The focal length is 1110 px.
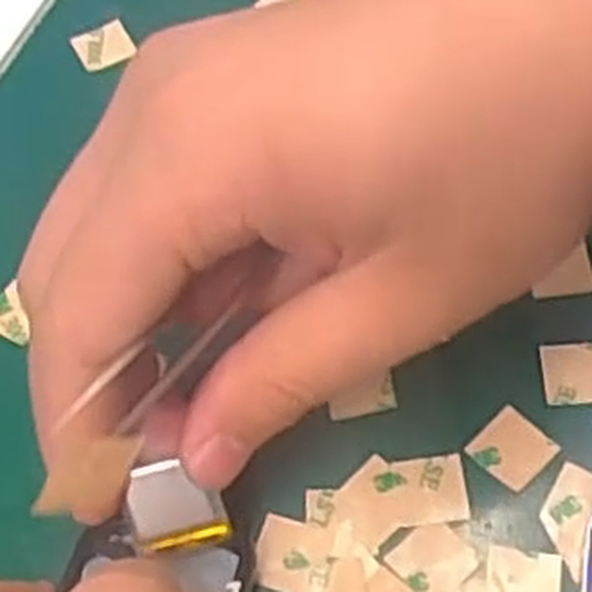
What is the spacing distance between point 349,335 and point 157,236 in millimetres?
41

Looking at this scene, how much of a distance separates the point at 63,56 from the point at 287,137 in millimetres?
166

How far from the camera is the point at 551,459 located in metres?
0.239

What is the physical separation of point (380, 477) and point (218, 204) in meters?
0.090

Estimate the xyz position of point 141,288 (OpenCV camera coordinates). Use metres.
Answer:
(-0.025, -0.001, 0.182)

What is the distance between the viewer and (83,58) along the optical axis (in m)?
0.319

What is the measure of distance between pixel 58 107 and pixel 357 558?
0.507 ft

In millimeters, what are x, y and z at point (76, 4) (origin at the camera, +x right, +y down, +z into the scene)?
(-65, -86, 329)

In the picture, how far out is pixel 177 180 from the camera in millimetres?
174

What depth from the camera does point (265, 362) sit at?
8.06 inches

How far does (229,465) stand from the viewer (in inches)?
8.36

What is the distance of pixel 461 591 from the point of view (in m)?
0.224

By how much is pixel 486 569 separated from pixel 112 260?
103 millimetres

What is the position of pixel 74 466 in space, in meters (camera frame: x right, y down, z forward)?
(-0.035, 0.027, 0.178)

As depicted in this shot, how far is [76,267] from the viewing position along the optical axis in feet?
0.605

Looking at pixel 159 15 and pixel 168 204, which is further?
pixel 159 15

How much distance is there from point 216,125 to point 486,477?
0.107 metres

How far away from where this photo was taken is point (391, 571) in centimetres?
22.8

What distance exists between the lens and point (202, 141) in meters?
0.173
